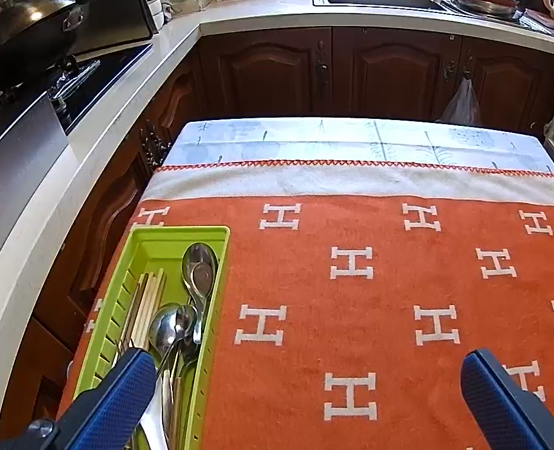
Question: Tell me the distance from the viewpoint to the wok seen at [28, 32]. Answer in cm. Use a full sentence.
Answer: The wok seen at [28, 32] has a depth from the camera of 45.4 centimeters.

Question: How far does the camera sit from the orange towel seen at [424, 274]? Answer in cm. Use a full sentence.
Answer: Along the camera's viewing axis, the orange towel seen at [424, 274] is 36.7 centimeters out.

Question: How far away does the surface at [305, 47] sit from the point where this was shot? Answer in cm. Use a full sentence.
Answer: In camera coordinates, the surface at [305, 47] has a depth of 88.2 centimeters.

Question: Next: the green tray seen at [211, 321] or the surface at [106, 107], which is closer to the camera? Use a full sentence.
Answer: Of the green tray seen at [211, 321] and the surface at [106, 107], nearest the camera position is the green tray seen at [211, 321].

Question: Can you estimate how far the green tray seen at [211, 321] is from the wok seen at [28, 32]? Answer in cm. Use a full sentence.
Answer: distance from the wok seen at [28, 32] to the green tray seen at [211, 321] is roughly 58.3 centimeters

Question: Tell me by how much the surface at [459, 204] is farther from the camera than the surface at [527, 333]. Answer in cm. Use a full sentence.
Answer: Relative to the camera, the surface at [459, 204] is deeper than the surface at [527, 333] by 13.6 centimeters.

